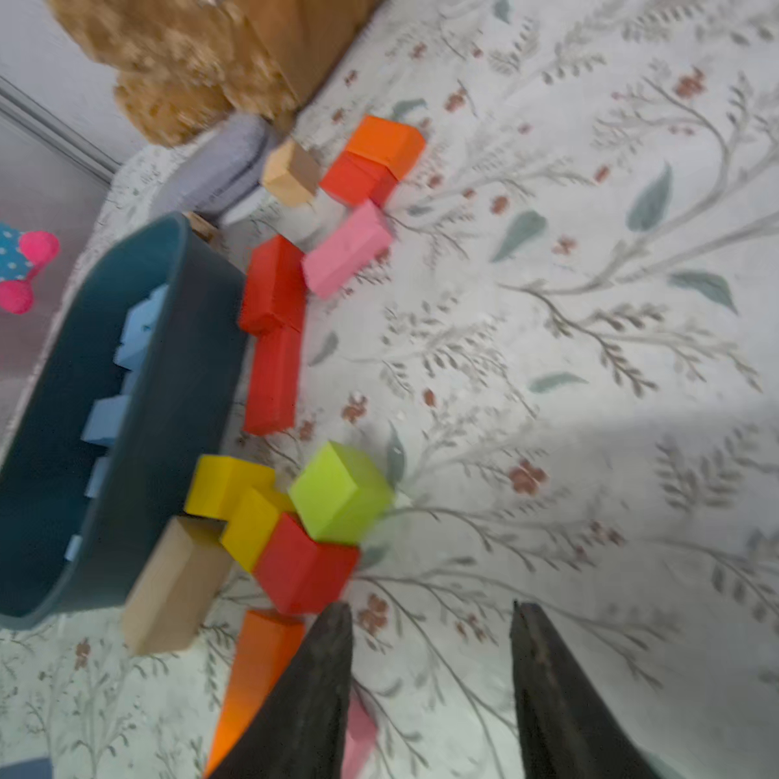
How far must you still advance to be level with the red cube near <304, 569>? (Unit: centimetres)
6.8 cm
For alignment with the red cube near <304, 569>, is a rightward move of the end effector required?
no
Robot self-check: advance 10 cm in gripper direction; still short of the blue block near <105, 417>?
yes
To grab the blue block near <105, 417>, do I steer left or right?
left
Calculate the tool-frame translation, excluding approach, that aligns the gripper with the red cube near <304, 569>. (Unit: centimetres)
left by 5.5 cm and down by 6.0 cm
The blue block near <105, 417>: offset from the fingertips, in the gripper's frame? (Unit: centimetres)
left by 24.3 cm, down by 7.8 cm and forward by 21.1 cm
